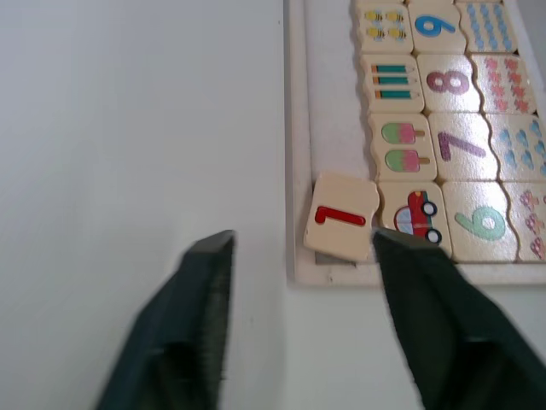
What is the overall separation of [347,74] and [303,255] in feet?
0.32

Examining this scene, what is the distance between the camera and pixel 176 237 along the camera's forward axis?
0.471 ft

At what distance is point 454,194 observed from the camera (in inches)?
5.80

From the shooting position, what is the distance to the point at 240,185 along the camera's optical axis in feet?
0.50

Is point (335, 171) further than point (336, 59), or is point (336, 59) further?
point (336, 59)

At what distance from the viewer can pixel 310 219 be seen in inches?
5.66

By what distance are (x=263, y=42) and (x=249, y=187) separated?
0.09 meters

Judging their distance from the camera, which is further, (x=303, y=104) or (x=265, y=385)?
(x=303, y=104)

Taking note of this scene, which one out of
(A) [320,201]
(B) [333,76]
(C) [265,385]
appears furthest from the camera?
(B) [333,76]

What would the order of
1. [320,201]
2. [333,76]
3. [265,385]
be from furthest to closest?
[333,76] > [320,201] > [265,385]

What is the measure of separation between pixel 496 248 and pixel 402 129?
6.6 centimetres

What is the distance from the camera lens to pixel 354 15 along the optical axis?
0.18 m

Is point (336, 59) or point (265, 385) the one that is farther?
point (336, 59)

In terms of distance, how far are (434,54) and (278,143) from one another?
0.10 metres

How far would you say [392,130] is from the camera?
0.16 meters

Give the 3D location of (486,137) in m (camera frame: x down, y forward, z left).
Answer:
(-0.031, 0.157, -0.102)

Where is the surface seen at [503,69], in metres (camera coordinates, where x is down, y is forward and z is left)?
(-0.070, 0.172, -0.121)

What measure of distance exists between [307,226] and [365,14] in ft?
0.42

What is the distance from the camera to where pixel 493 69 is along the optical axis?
6.76 inches

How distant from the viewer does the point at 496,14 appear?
0.19 metres

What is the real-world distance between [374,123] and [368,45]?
0.157ft

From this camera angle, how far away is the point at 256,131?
0.530 ft

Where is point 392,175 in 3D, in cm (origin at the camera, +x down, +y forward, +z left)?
(-1.3, 15.0, -5.4)
